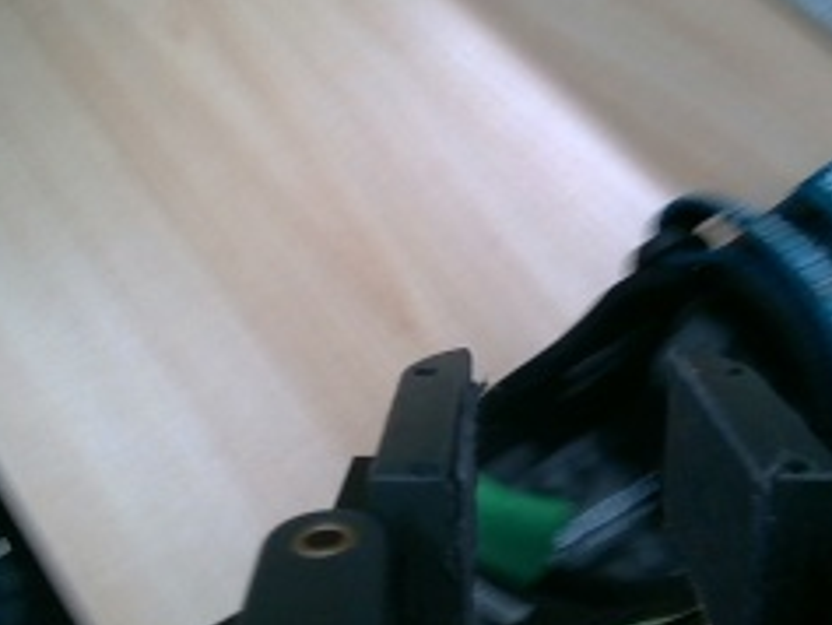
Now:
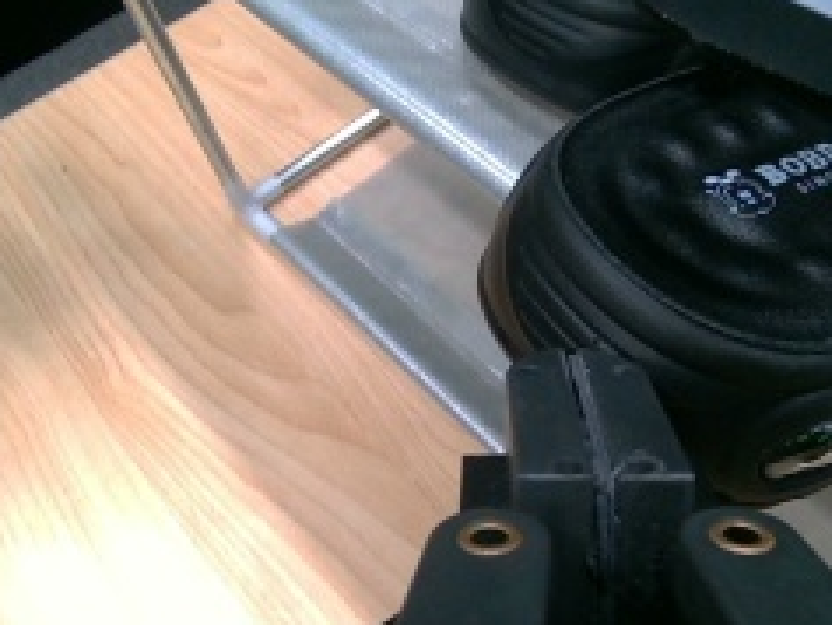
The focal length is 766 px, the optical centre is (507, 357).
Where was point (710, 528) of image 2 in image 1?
on the gripper
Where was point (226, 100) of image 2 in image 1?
out of view
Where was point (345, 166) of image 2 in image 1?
out of view
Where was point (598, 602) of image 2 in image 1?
on the gripper
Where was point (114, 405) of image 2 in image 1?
out of view
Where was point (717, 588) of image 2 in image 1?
on the gripper
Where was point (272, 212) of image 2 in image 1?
out of view
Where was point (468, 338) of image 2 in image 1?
out of view
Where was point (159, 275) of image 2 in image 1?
out of view
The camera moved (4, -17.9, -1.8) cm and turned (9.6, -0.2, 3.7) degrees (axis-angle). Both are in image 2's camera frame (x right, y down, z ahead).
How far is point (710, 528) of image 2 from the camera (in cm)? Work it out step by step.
Match in image 1: it moves with the camera, so can't triangulate
Estimated depth ≈ 7.1 cm
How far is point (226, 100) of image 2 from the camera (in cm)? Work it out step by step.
Match in image 1: out of view, so can't triangulate
Estimated depth ≈ 45.4 cm
